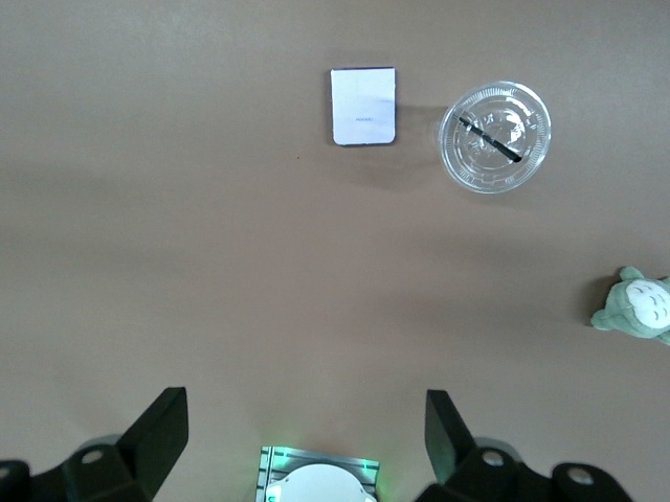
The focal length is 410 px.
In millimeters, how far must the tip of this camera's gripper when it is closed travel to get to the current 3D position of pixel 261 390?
496

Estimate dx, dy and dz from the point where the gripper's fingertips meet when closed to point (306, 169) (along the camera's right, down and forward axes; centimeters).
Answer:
(-2.9, -16.5, 35.1)

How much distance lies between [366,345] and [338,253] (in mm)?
148

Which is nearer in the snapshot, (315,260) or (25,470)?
(25,470)

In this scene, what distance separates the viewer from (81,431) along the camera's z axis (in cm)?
65.8

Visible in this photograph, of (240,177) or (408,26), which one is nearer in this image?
(408,26)

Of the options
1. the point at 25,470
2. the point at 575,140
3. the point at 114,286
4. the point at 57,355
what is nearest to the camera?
the point at 25,470

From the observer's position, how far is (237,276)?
0.563 metres

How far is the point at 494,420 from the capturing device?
631mm

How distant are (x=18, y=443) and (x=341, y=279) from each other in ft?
2.018

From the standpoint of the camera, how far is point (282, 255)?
1.811 feet

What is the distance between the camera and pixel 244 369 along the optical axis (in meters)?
0.612

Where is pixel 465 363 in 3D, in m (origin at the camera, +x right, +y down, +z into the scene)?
(0.189, 0.164, 0.599)

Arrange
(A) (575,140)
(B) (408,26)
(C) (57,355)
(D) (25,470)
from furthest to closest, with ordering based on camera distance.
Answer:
(C) (57,355) > (A) (575,140) > (B) (408,26) > (D) (25,470)

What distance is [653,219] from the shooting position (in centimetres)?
52.3

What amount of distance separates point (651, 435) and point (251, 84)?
785 millimetres

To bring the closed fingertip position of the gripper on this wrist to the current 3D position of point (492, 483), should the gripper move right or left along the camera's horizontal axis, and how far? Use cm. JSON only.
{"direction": "right", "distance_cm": 4.7}

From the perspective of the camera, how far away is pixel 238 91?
19.15 inches

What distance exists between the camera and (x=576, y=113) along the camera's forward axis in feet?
1.592

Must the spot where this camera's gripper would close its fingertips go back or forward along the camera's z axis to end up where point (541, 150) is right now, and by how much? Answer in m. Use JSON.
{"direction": "forward", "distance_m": 0.199}

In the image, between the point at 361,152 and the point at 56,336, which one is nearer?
the point at 361,152

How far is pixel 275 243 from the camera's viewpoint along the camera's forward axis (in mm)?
547

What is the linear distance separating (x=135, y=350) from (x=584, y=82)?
704mm

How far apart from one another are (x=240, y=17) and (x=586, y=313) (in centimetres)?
59.5

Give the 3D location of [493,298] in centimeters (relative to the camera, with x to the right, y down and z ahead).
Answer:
(21.8, 6.4, 56.4)

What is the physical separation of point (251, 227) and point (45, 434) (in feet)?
1.677

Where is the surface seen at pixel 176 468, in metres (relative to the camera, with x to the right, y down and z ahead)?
(-0.273, 0.365, 0.679)
